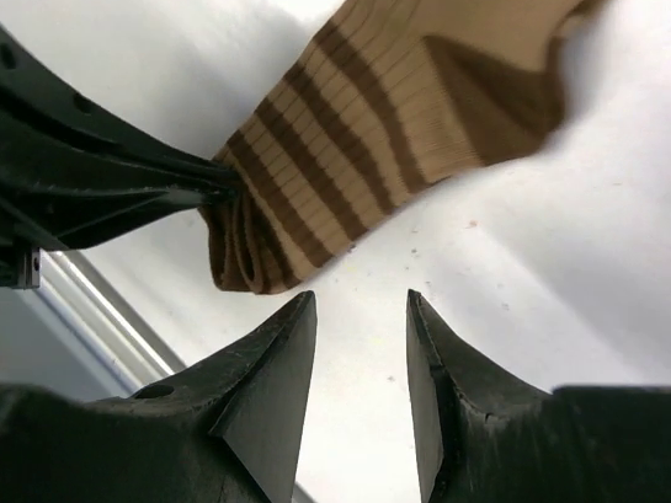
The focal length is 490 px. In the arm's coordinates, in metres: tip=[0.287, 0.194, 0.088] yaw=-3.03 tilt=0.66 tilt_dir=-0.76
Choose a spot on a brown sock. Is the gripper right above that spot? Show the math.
Brown sock: pixel (425, 81)
Where the gripper would land: (444, 228)
Offset right in the picture ≈ -0.007 m
Offset up in the picture ≈ 0.061 m
Picture right, in the arm's axes = (cos(yaw), sin(yaw)) = (cos(-3.03), sin(-3.03)) = (-0.994, -0.111)
Picture up, in the arm's axes = (-sin(yaw), cos(yaw)) = (0.111, -0.994)
Move = offset right · picture right + offset up · picture up = -0.007 · (-0.994, -0.111) + 0.061 · (0.111, -0.994) = (0.014, -0.060) m
Target = tip + move = (0.287, 0.194) + (0.014, -0.060) = (0.301, 0.134) m
Distance to move = √(0.014² + (-0.060)²) = 0.062 m
Lined up (within 0.02 m)? 0.062 ≥ 0.02, so no
